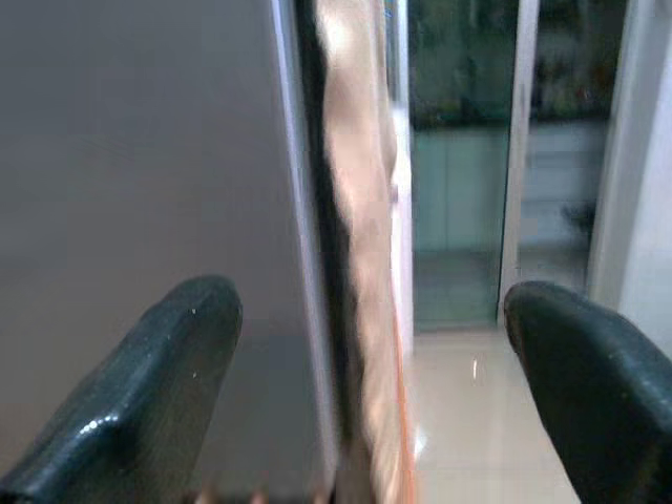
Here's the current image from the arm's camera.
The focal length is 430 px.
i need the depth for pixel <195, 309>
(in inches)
3.0 inches
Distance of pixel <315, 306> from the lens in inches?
10.3 inches
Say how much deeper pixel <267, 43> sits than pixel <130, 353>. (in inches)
5.6 inches
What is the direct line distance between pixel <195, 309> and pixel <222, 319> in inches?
0.5 inches
